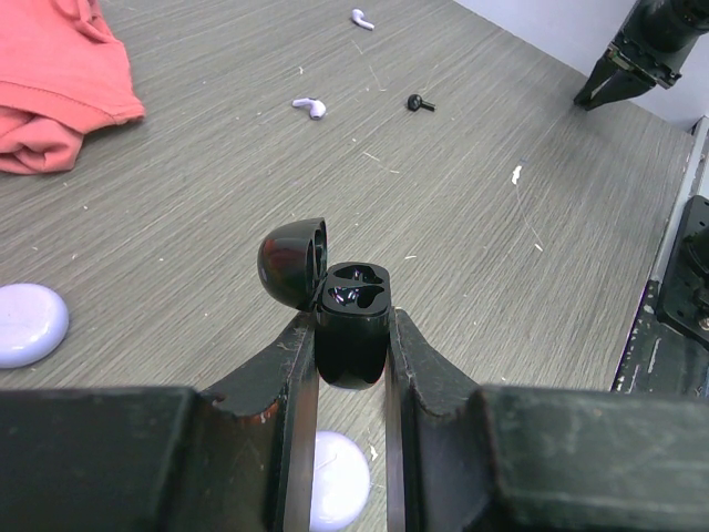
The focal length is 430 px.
The distance from the camera to the point at (104, 233) is thirty centimetres.
The distance of the point at (476, 268) from the point at (314, 286) is about twenty-five centimetres.
The image puts the point at (382, 428) at a depth of twenty-six centimetres.
